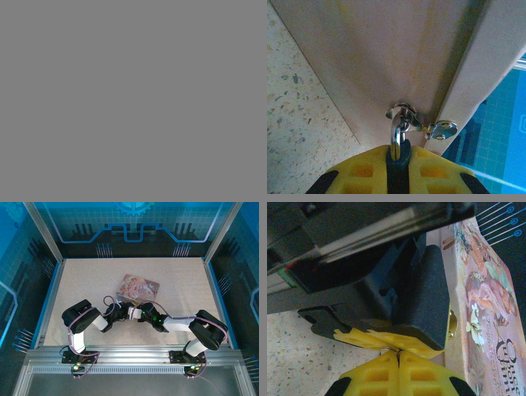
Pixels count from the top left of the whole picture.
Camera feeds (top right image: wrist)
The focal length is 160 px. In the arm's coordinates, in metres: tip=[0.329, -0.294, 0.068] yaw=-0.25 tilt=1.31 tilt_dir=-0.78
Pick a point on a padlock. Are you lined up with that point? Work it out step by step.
Padlock: at (400, 149)
Going straight down, the gripper lands at: (316, 127)
Offset right in the picture: about -0.002 m
Offset up in the picture: about 0.018 m (measured in the arm's xy plane; from this camera angle, the point appears below the landing spot)
Picture right, in the arm's axes = (cos(yaw), sin(yaw)) = (cos(-0.25), sin(-0.25)) = (0.969, -0.247)
Picture up, in the arm's axes = (-sin(yaw), cos(yaw)) = (0.247, 0.969)
Move = offset right * picture right + offset up * picture up = -0.002 * (0.969, -0.247) + 0.018 * (0.247, 0.969) = (0.003, 0.018) m
Target = tip + move = (0.329, -0.294) + (0.003, 0.018) = (0.332, -0.276) m
Distance to move = sqrt(0.003^2 + 0.018^2) = 0.018 m
Lined up (within 0.02 m)? 0.018 < 0.02, so yes
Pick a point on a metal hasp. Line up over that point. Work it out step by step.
Metal hasp: at (441, 129)
Going straight down, the gripper lands at: (316, 127)
Offset right in the picture: about 0.013 m
Offset up in the picture: about 0.023 m
Picture right, in the arm's axes = (cos(yaw), sin(yaw)) = (cos(-0.25), sin(-0.25)) = (0.969, -0.247)
Picture up, in the arm's axes = (-sin(yaw), cos(yaw)) = (0.247, 0.969)
Move = offset right * picture right + offset up * picture up = 0.013 * (0.969, -0.247) + 0.023 * (0.247, 0.969) = (0.018, 0.019) m
Target = tip + move = (0.329, -0.294) + (0.018, 0.019) = (0.347, -0.275) m
Distance to move = sqrt(0.018^2 + 0.019^2) = 0.026 m
Already lined up (within 0.02 m)? 0.026 >= 0.02, so no
